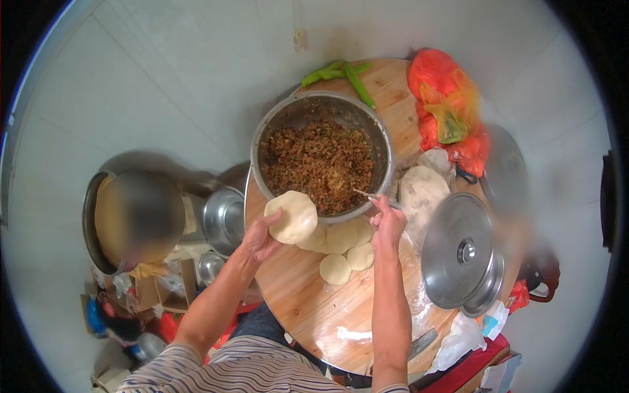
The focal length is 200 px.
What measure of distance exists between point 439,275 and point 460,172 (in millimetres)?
397

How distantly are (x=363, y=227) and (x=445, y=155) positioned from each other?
43.5 cm

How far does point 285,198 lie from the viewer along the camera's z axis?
0.45 metres

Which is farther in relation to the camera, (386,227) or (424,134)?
(424,134)

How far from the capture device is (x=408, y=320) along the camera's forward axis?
0.33 m

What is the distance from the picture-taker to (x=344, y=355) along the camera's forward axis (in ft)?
1.73

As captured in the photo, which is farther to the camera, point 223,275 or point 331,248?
point 331,248

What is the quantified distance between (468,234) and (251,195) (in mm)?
702

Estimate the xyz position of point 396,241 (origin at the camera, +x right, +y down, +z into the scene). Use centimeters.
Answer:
(18.5, 8.6, 38.7)

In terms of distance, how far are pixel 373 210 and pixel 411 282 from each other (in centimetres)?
27.5

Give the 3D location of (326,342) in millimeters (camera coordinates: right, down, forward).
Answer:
(62, 463, 538)

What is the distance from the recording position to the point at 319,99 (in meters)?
0.55

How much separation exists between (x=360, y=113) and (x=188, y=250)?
4.208 ft

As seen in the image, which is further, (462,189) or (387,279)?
(462,189)

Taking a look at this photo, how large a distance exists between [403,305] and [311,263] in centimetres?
29.7

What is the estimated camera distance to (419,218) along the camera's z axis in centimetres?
51.1

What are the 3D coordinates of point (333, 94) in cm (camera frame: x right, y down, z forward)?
(7.9, -32.1, 54.6)

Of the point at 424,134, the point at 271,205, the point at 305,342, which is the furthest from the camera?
the point at 424,134

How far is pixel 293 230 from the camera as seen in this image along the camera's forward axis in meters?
0.43

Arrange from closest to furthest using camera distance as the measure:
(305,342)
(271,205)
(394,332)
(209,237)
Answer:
(394,332), (271,205), (305,342), (209,237)

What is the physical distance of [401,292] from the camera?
356 millimetres

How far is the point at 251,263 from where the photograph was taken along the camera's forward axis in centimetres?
38.9

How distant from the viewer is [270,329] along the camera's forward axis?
0.57 metres
